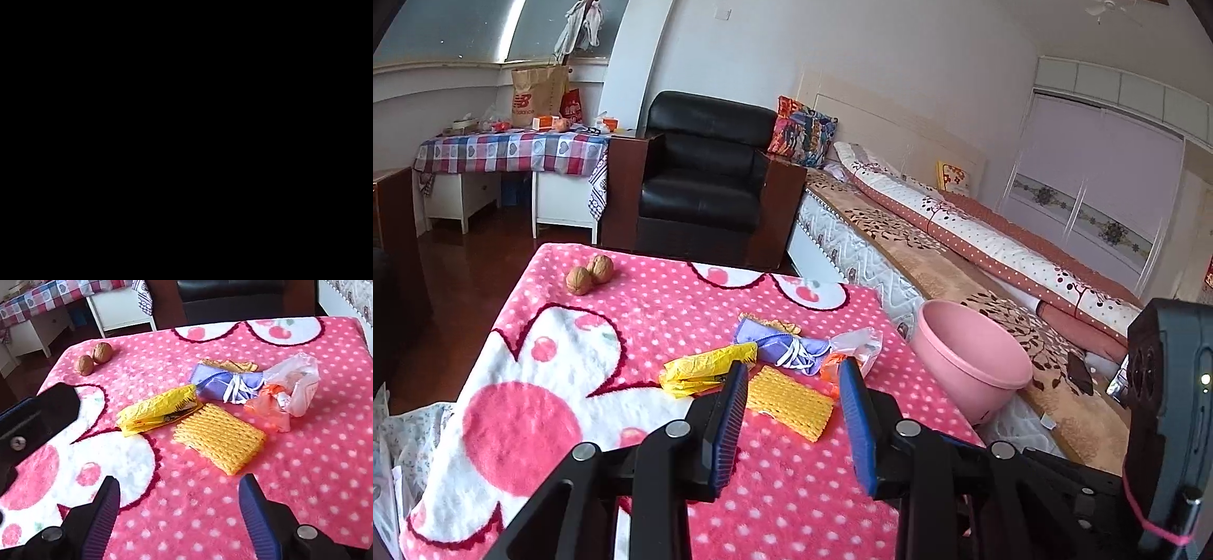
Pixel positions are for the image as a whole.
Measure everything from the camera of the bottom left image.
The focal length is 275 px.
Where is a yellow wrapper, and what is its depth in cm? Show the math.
Location: (157, 407)
Edges: (118, 427), (197, 396)
Apparent size = √((197 - 118)² + (427 - 396)²) = 85 px
True size ≈ 9.3 cm
Depth = focal length × true size / apparent size = 275 × 9.3 / 85 = 30.1 cm
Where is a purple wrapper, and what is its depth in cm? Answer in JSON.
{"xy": [224, 380], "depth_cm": 29.2}
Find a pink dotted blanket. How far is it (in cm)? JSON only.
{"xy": [339, 466], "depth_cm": 20.9}
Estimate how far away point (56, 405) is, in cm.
10.7
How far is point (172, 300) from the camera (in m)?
1.403
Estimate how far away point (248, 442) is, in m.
0.243
